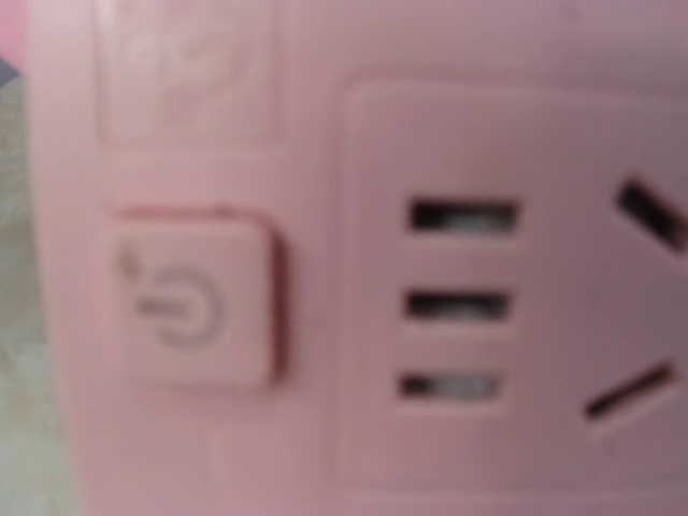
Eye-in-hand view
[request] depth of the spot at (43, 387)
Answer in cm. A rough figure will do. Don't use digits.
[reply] Twenty-six centimetres.
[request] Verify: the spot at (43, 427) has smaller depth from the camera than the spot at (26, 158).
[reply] Yes.
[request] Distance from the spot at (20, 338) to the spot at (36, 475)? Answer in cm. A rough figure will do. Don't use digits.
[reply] Eight centimetres.
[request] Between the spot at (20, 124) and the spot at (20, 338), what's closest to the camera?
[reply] The spot at (20, 338).
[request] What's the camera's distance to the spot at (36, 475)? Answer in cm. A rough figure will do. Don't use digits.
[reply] Twenty-three centimetres.
